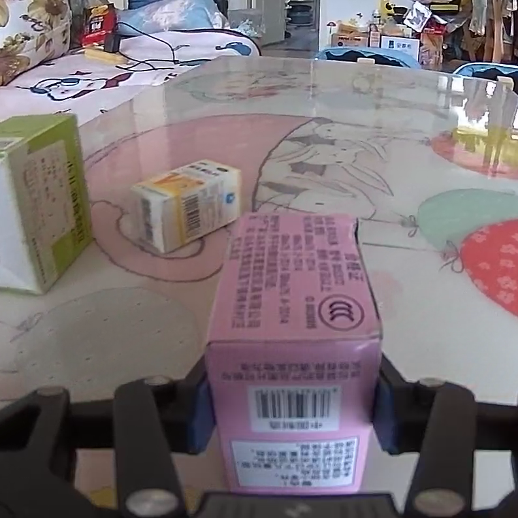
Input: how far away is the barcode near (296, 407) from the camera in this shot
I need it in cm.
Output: 10.8 centimetres
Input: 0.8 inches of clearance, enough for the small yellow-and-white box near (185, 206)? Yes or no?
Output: no
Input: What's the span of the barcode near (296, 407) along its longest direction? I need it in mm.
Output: 21 millimetres
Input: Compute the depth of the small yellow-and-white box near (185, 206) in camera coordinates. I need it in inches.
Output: 10.2 inches
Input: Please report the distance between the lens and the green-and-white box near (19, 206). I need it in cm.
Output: 19.8 centimetres
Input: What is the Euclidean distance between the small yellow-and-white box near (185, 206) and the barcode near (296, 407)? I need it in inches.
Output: 6.8 inches
